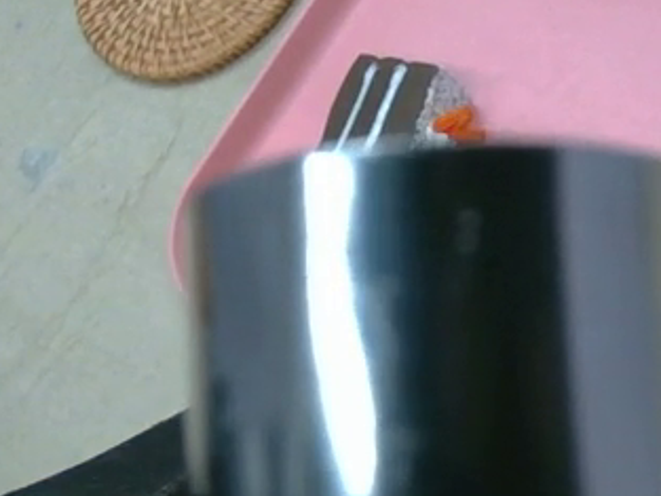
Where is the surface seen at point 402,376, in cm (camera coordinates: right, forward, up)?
(0.6, 7.1, -1.0)

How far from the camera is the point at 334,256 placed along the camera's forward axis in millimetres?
74

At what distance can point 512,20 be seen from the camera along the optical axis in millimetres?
295

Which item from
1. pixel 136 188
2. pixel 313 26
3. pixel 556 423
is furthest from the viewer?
pixel 136 188

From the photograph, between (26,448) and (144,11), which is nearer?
(26,448)

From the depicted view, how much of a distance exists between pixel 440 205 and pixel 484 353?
0.012m

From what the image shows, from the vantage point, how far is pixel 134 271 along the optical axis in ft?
1.104

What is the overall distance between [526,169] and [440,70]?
20.7 cm

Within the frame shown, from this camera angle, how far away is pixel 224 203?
82 millimetres

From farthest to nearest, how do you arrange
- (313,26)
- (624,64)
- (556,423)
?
1. (313,26)
2. (624,64)
3. (556,423)

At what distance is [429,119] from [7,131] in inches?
7.33

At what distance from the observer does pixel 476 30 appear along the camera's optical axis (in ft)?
0.984

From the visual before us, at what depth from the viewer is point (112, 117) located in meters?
0.362

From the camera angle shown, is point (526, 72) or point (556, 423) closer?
point (556, 423)

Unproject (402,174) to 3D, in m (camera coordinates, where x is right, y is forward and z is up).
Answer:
(0.006, 0.073, 0.006)

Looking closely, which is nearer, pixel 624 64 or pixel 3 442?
pixel 624 64

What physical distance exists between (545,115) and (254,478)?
223mm

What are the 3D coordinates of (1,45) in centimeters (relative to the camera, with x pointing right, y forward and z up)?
(-12.8, 40.0, 8.1)

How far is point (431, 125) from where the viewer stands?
27.2 centimetres

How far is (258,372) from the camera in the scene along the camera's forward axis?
77mm

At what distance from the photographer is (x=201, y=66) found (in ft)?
1.131

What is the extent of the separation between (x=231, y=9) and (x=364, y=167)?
0.939ft
